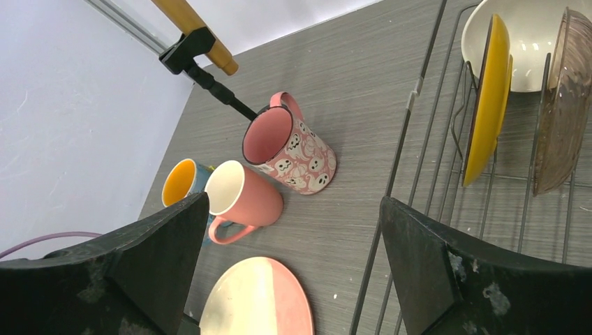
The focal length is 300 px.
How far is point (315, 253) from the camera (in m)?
0.413
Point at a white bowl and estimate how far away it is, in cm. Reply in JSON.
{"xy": [531, 17], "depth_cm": 30.2}
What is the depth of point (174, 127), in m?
0.889
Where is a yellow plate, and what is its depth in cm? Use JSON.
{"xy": [496, 69], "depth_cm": 21.4}
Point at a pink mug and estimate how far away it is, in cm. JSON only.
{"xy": [286, 151], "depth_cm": 36.7}
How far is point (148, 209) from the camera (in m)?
0.737
